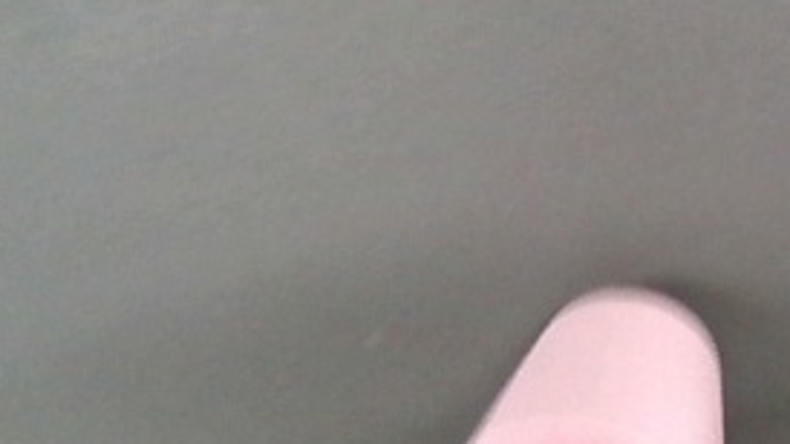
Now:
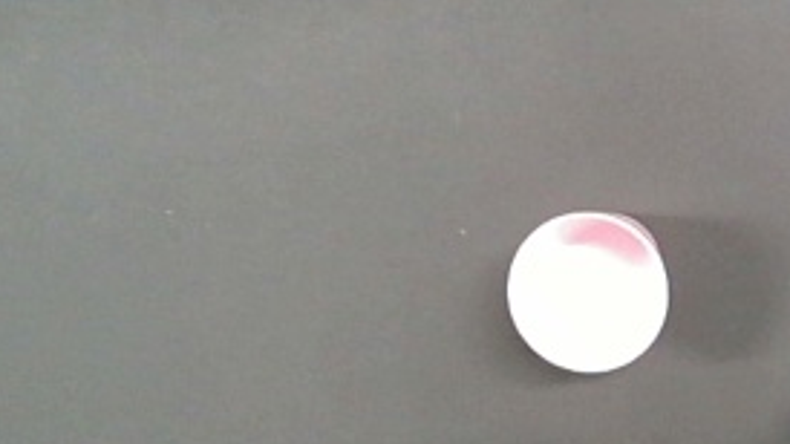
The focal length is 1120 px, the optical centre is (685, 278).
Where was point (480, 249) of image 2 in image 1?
[410, 377]
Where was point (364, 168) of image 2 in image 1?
[183, 268]
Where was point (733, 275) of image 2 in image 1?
out of view
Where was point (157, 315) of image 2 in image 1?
out of view
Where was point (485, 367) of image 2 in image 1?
out of view
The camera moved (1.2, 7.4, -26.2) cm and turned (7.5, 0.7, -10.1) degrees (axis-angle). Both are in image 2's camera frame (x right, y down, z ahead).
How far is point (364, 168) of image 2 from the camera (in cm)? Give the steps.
Match in image 1: (183, 268)
Lens distortion: small
With the camera's turn undone = (183, 268) rotated by (-7.5, -0.7, 10.1) degrees = (162, 325)
Parallax in x = 162 - 364 = -202 px
Pixels from centre = 162 - 685 = -523 px
Depth = (focal length · move right - pixels from centre · move ahead) / parallax = (1120 · 1.2 - (-523) · (-26.2)) / (-202) = (1344 - 13702.6) / (-202) = -12358.6 / (-202) = 61.2 cm
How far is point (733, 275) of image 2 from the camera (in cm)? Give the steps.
Match in image 1: out of view, so can't triangulate
Estimated depth ≈ 60.7 cm
